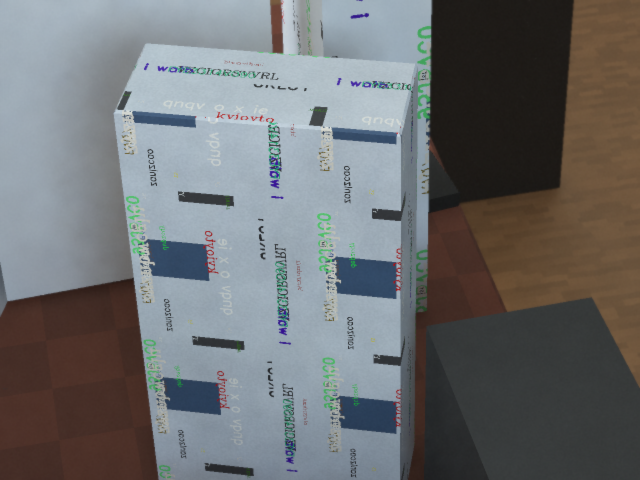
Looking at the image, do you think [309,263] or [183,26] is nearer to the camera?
[309,263]

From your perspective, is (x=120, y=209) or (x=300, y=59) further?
(x=120, y=209)

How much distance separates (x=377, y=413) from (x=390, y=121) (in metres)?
0.114

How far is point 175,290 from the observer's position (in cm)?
56.3

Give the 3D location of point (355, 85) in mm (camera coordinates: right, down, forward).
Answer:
(11, -46, 529)

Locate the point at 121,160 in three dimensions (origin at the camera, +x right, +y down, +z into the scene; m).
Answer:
(-0.060, -0.024, 0.533)

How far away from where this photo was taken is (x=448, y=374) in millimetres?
552

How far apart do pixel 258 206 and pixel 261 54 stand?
0.047 m

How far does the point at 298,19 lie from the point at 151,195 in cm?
14.7

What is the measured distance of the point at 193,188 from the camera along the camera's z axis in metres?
0.535

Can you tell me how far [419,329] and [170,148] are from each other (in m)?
0.194

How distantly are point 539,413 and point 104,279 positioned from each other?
0.235m

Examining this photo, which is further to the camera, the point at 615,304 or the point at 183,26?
the point at 615,304

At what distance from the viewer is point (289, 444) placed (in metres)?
0.599

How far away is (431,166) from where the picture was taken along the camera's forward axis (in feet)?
2.492

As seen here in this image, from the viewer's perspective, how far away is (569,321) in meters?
0.569

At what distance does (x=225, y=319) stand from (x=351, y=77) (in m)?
0.091

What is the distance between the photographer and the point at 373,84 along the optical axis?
529 millimetres

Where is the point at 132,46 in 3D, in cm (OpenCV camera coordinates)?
(-6.8, -7.1, 64.7)

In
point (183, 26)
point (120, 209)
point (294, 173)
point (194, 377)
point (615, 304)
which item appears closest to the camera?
point (294, 173)

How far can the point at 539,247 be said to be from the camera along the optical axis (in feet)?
7.180

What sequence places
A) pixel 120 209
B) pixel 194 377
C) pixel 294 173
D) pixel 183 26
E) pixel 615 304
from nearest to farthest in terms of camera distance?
pixel 294 173 < pixel 194 377 < pixel 183 26 < pixel 120 209 < pixel 615 304

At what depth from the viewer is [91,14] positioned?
635 mm
